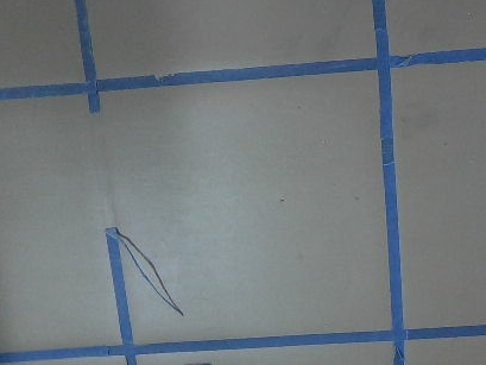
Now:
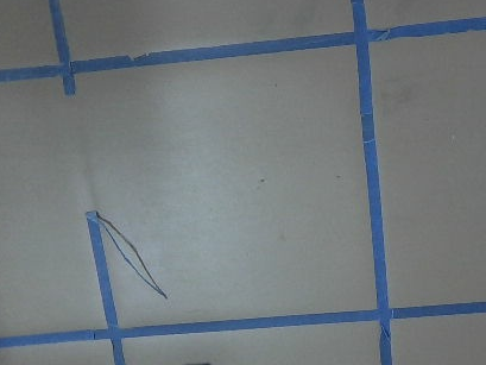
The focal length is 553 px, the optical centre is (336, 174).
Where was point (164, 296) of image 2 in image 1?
[180, 313]
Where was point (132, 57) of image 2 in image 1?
[158, 77]
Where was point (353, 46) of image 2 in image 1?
[375, 72]
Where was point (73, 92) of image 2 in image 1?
[97, 109]
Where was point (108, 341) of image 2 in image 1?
[123, 358]
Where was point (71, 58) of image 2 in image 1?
[97, 77]
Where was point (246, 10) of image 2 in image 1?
[272, 34]
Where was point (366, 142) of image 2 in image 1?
[385, 164]
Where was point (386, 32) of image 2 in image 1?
[408, 59]
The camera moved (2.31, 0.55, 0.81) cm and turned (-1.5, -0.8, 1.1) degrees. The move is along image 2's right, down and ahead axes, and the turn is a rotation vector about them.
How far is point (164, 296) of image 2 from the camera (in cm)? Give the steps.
Same point in image 1: (180, 313)
Lens distortion: small
With the camera's turn undone = (180, 313) rotated by (1.5, 0.8, -1.1) degrees = (192, 300)
Disparity in x = 192 - 164 = 28 px
Pixels from centre = 192 - 336 = -144 px
Depth = (focal length * move right - pixels from centre * move ahead) / disparity = (553 * 2.31 - (-144) * 0.81) / 28 = (1277.43 - (-116.64)) / 28 = 1394.07 / 28 = 49.8 cm
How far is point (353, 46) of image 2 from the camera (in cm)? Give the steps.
Same point in image 1: (375, 72)
Lens distortion: small
With the camera's turn undone = (375, 72) rotated by (1.5, 0.8, -1.1) degrees = (381, 56)
Disparity in x = 381 - 353 = 28 px
Pixels from centre = 381 - 336 = 45 px
Depth = (focal length * move right - pixels from centre * move ahead) / disparity = (553 * 2.31 - 45 * 0.81) / 28 = (1277.43 - 36.45) / 28 = 1240.98 / 28 = 44.3 cm
